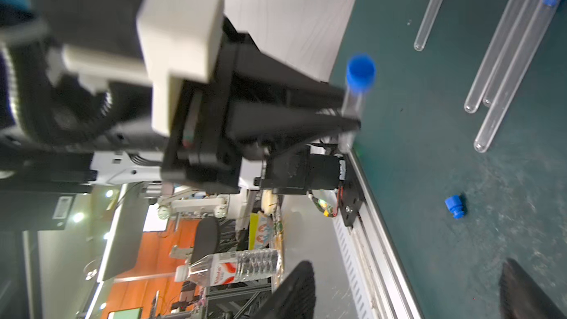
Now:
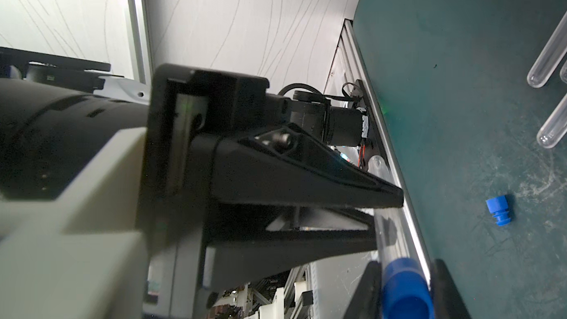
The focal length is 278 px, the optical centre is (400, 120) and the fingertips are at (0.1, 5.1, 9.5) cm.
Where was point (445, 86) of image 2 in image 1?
[409, 124]
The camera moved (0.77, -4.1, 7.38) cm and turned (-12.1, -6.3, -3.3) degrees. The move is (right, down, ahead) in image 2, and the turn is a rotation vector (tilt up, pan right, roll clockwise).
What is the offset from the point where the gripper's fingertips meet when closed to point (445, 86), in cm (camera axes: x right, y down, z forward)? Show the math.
In image 1: (409, 124)
Lens distortion: small, but non-square pixels can throw off triangulation
Depth ≈ 31.2 cm
Right of the camera ≈ 4.9 cm
Down from the camera ≈ -3.5 cm
Offset = (right, down, depth) - fingertips = (4.9, -3.5, 31.2) - (0.1, 5.1, 9.5) = (4.8, -8.6, 21.7) cm
Between the fingers? no
